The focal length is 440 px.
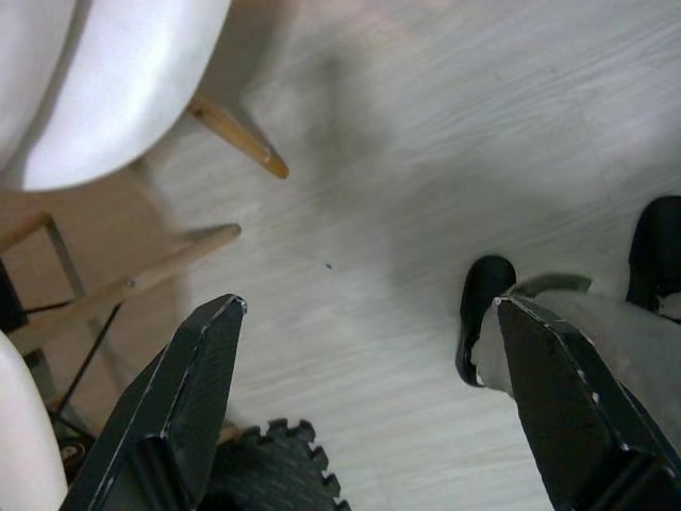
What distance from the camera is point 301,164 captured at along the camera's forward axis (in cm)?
67.8

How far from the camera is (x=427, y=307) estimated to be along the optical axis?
0.675 meters

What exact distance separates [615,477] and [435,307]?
2.012ft

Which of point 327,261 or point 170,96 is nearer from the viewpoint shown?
point 170,96

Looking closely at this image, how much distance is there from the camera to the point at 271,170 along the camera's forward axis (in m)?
0.649

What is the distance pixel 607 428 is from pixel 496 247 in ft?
1.993

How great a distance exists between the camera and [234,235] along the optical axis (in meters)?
0.696

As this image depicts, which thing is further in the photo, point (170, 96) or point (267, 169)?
point (267, 169)

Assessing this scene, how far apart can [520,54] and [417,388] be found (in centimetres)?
51.8

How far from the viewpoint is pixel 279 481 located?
2.410ft

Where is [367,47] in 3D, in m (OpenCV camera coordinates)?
(0.033, -0.304, 0.635)

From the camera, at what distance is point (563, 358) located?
0.083 meters

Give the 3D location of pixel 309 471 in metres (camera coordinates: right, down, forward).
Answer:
(-0.061, 0.369, 0.736)

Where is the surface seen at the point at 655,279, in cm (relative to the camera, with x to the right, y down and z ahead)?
(43.1, 3.5, 59.8)

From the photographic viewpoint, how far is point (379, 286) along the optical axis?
68.6 cm

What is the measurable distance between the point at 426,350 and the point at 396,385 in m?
0.078

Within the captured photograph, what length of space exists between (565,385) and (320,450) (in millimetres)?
740

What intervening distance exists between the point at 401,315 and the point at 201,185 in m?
0.391

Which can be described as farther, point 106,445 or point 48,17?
point 48,17

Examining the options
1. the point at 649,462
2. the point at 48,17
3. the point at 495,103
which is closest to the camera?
the point at 649,462

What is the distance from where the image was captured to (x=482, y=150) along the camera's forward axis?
63.1 cm

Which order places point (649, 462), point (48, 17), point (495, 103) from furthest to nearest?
point (495, 103) > point (48, 17) > point (649, 462)

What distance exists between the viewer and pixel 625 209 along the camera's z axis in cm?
60.8
